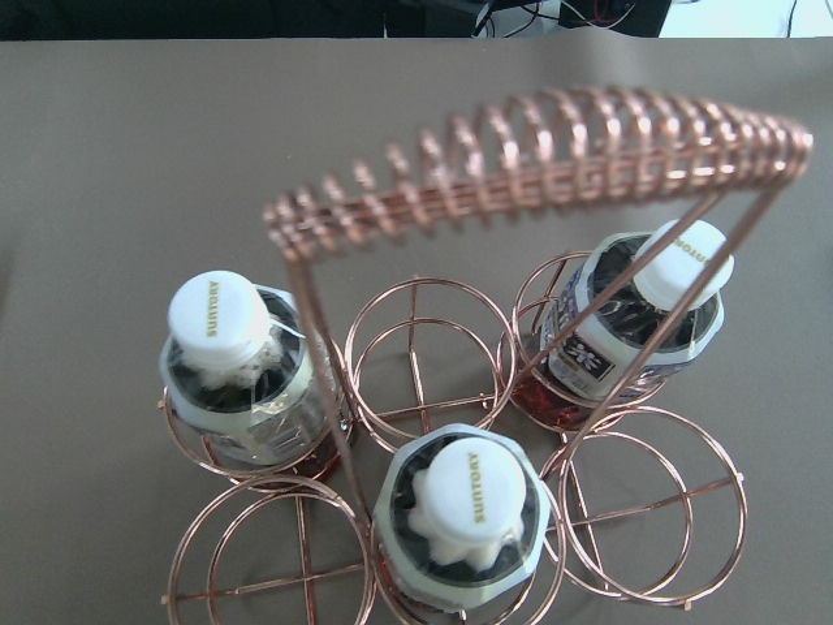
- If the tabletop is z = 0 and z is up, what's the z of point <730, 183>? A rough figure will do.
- 316 mm
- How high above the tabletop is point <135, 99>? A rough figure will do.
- 0 mm
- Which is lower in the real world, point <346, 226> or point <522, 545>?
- point <522, 545>
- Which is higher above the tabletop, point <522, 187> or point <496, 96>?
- point <522, 187>
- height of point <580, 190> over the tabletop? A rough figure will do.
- 318 mm
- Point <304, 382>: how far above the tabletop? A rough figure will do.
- 173 mm
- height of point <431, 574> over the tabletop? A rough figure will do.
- 174 mm
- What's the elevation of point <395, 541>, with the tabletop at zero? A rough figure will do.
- 172 mm
